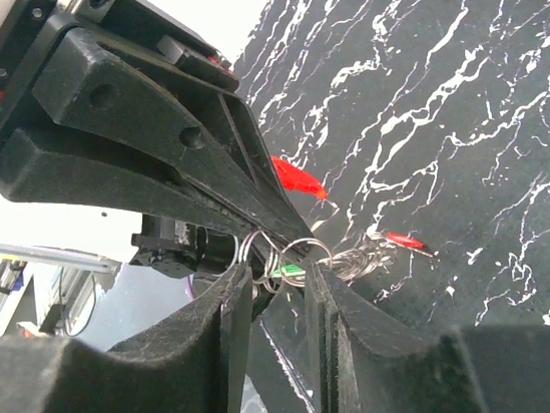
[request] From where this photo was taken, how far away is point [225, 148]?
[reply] 171 mm
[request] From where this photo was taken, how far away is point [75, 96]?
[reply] 104 mm
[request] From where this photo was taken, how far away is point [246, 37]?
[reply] 651 mm
